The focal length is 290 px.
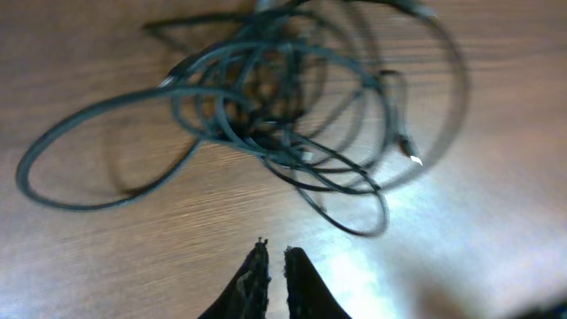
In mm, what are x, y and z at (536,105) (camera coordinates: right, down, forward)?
(259, -57, 292)

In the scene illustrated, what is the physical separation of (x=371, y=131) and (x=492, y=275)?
0.813 ft

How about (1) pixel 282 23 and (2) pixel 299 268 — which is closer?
(2) pixel 299 268

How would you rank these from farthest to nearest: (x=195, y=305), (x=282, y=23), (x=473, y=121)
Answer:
(x=473, y=121)
(x=195, y=305)
(x=282, y=23)

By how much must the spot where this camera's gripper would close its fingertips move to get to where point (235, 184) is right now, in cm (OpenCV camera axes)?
(-3.5, -1.6, 11.4)

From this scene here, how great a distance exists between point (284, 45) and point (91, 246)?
18.6 cm

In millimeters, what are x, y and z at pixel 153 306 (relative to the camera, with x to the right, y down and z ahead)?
(-96, 107, 209)

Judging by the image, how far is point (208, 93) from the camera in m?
0.189

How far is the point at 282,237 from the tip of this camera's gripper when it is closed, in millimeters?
138

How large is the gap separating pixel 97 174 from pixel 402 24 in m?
0.244

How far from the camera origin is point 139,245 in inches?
7.74

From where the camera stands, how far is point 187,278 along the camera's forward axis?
8.37 inches

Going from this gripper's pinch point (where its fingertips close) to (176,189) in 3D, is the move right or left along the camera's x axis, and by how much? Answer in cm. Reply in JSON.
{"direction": "left", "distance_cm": 7.3}

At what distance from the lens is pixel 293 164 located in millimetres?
220

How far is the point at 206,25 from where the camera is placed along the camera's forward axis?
0.594 feet

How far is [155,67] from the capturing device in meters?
0.177

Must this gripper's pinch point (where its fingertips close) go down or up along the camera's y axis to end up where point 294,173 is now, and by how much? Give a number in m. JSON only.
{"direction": "up", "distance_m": 0.024}

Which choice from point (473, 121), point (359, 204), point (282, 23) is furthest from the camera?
point (473, 121)

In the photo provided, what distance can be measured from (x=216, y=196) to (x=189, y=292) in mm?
78

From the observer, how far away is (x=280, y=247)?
9.14 inches

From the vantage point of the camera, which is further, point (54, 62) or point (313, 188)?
point (313, 188)

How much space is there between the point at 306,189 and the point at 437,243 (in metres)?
0.161

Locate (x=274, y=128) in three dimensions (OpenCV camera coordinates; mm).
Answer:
(-7, -23, 209)

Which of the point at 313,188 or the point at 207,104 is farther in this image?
the point at 313,188

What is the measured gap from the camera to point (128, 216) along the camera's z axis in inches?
7.48

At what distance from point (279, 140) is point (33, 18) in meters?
0.157

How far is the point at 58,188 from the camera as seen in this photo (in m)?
0.174
